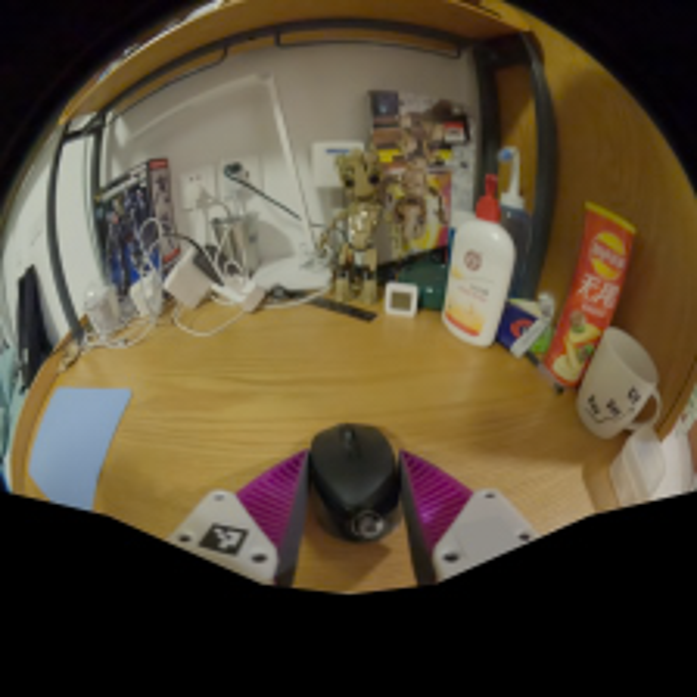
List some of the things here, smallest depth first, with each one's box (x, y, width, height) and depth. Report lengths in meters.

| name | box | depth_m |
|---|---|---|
| white lotion pump bottle | [442, 174, 75, 171] | 0.252 |
| blue toothpaste box | [495, 302, 43, 50] | 0.310 |
| blue pump bottle | [498, 146, 37, 153] | 0.322 |
| gold robot figurine | [320, 149, 63, 156] | 0.345 |
| small white square clock | [386, 283, 31, 34] | 0.366 |
| white power adapter | [212, 277, 56, 34] | 0.382 |
| white power adapter | [131, 274, 31, 43] | 0.393 |
| white power adapter | [165, 249, 47, 59] | 0.395 |

